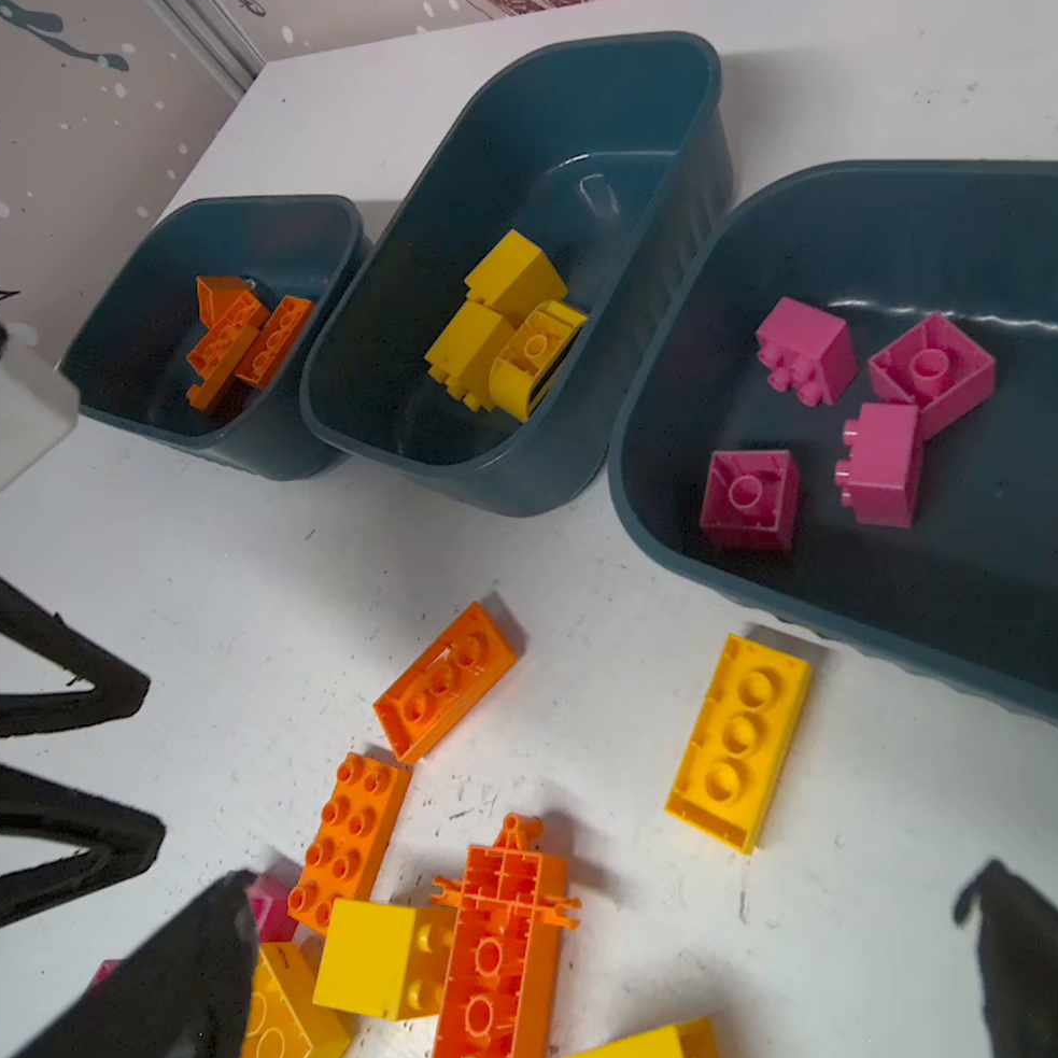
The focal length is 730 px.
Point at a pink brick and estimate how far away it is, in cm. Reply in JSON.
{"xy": [804, 339], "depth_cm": 28.9}
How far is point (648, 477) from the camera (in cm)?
27.5
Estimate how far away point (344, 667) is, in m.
0.361
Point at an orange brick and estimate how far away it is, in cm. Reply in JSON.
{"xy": [344, 860], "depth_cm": 29.8}
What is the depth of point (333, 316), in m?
0.378
